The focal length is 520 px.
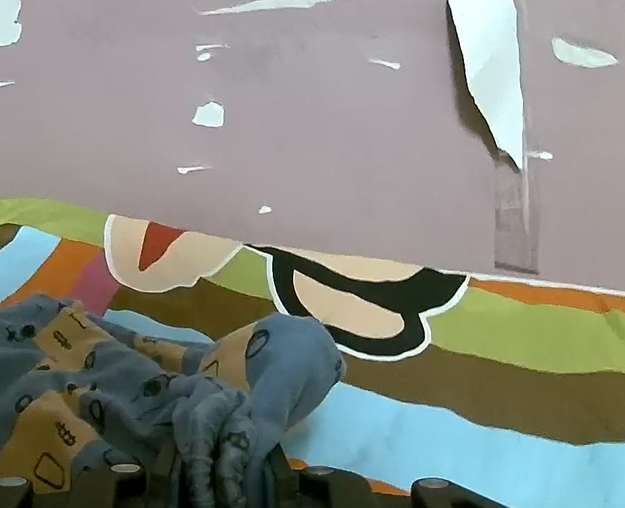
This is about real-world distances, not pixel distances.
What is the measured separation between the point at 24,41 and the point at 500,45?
0.432m

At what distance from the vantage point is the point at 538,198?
1.461ft

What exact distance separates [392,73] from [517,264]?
203 millimetres

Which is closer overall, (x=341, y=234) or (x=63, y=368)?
(x=63, y=368)

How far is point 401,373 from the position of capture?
11.65 inches

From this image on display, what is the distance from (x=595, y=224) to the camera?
44.8 cm

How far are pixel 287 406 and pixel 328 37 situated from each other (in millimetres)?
359

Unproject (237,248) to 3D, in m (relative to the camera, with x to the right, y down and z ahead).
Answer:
(-0.058, -0.005, 0.403)

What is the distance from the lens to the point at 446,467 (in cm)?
23.0

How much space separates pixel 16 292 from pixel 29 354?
16.6 cm

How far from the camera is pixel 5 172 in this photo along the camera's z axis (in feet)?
1.549

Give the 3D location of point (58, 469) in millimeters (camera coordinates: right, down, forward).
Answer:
(-79, 67, 141)

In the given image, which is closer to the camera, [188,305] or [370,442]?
[370,442]

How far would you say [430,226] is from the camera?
1.520ft

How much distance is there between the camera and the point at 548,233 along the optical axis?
455 mm

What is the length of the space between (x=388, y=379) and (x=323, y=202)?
21.0cm

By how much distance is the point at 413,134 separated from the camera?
439 mm

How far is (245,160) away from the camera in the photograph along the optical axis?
1.499ft

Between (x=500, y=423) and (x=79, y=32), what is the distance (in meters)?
0.461

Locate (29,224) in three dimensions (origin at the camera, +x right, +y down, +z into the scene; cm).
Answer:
(-23.5, -3.1, 39.6)

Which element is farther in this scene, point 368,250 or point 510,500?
point 368,250

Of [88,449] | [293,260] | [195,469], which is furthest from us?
[293,260]

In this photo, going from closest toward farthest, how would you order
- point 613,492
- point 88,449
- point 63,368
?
point 88,449 → point 63,368 → point 613,492
